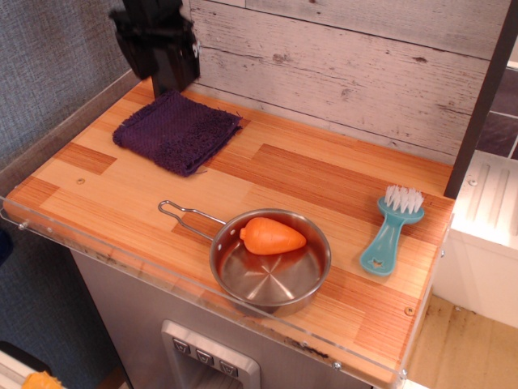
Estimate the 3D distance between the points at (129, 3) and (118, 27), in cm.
5.3
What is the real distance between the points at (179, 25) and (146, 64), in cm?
8.6
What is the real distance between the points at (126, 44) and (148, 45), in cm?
2.2
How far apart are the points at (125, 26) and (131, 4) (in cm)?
4.6
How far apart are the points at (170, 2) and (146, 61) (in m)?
0.072
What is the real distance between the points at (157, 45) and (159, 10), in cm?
3.4
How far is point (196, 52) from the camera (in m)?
0.448
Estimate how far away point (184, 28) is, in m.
0.429
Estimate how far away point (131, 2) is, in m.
0.435
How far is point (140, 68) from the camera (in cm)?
49.8
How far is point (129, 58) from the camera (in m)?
0.489
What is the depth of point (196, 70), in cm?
48.2
